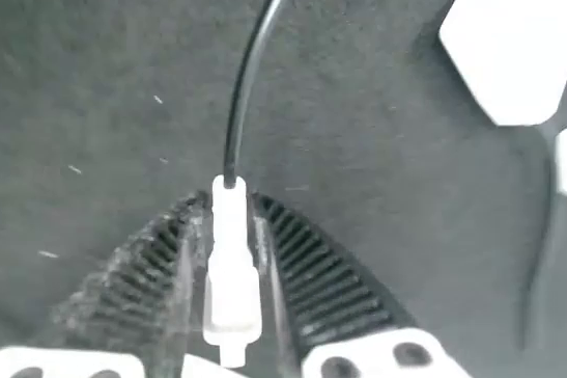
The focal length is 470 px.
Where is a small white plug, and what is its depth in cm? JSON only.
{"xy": [229, 264], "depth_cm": 12.0}
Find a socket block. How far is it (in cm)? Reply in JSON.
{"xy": [509, 42], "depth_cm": 15.0}
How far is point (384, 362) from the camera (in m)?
0.076
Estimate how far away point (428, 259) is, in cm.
19.5
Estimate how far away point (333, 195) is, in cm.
17.2
